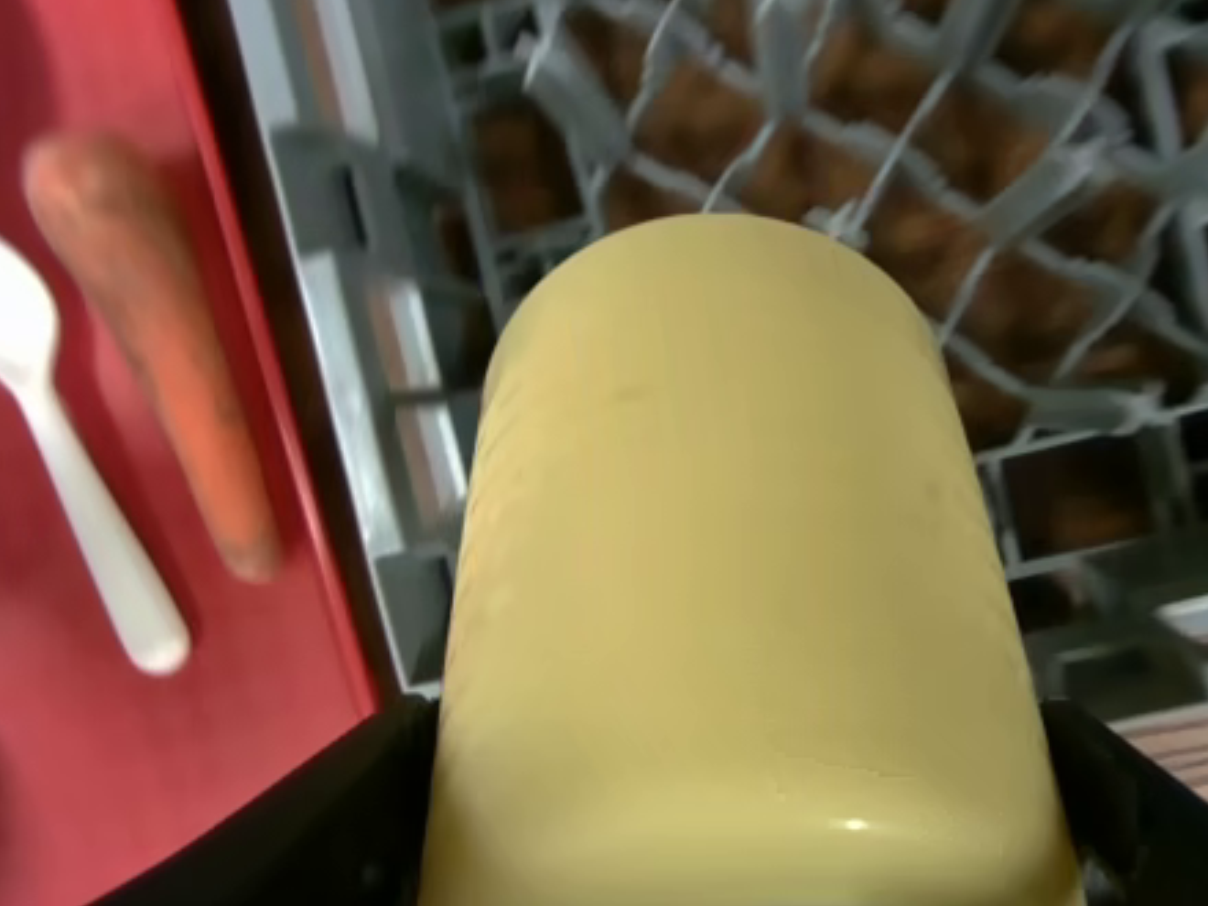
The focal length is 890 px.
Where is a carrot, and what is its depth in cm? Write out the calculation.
Pixel: (102, 212)
Opposite edges: (63, 136), (279, 547)
Apparent size = sqrt((279 - 63)^2 + (547 - 136)^2) = 464 px
Physical size ≈ 13.7 cm
Depth = focal length * physical size / apparent size = 890 * 13.7 / 464 = 26.3 cm
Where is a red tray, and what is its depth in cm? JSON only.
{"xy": [67, 761], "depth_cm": 30.7}
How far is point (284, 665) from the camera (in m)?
0.30
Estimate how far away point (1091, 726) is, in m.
0.08
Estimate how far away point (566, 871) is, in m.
0.07
